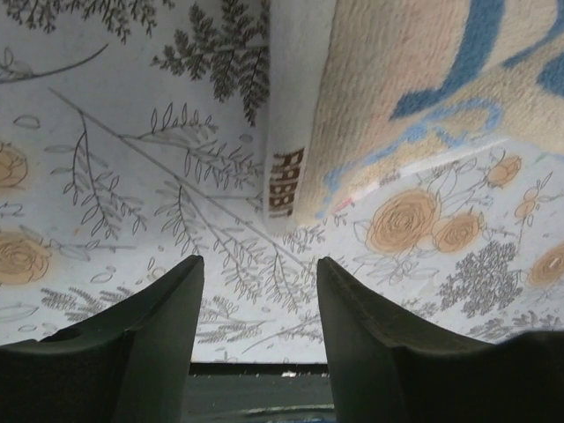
Between the surface at 329,310 and the surface at 525,251, the object deeper in the scene is the surface at 525,251.
Of the surface at 63,186 and the surface at 554,185, the one with the larger depth is the surface at 554,185.
The scene depth at the surface at 25,389 is 4.3 centimetres.
Comparing how far the surface at 493,215 and the surface at 47,263 are from the camera, the farther is the surface at 493,215.
The 3D distance between the surface at 63,186 and the surface at 329,310 comes to 10.1 centimetres.
